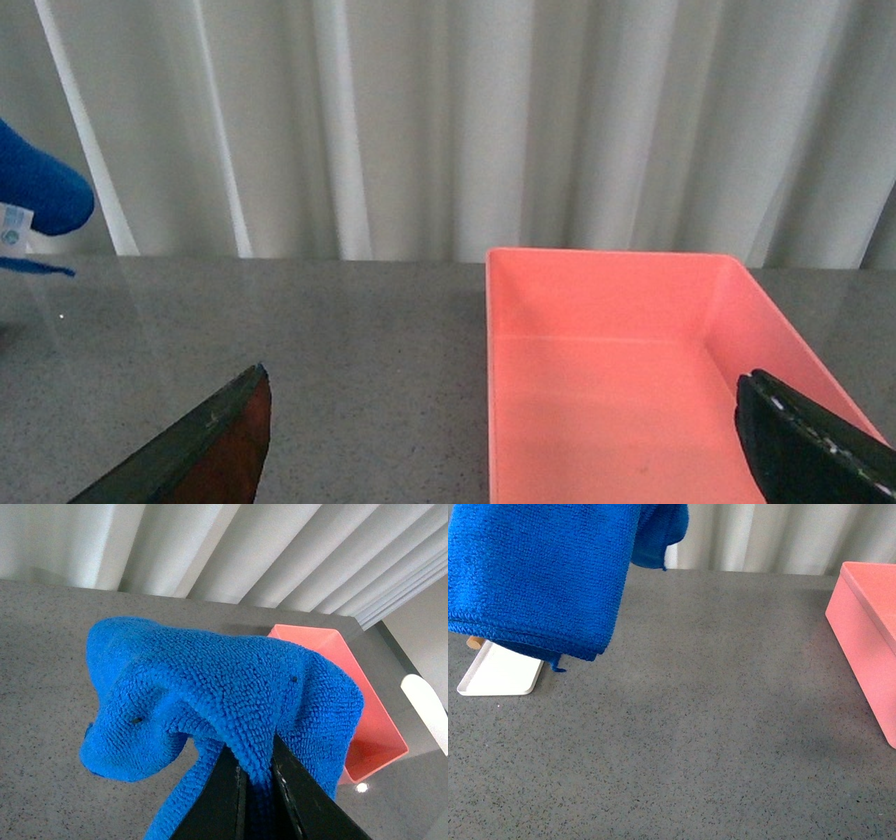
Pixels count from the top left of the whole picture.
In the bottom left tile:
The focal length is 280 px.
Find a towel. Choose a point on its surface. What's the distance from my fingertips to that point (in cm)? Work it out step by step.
Where the fingertips would meet: at (248, 735), depth ≈ 10.2 cm
Towel: at (211, 693), depth ≈ 8.2 cm
Ahead = object depth - fingertip depth = 8.2 - 10.2 = -2.0 cm
Right of the fingertips ≈ -1.3 cm
Down from the fingertips ≈ -1.6 cm
Total distance = √(ahead² + right² + down²) = √((-2.0)² + (-1.3)² + (-1.6)²) = 2.9 cm
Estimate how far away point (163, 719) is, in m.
0.105
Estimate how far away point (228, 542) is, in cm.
56.8
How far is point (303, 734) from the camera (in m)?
0.115
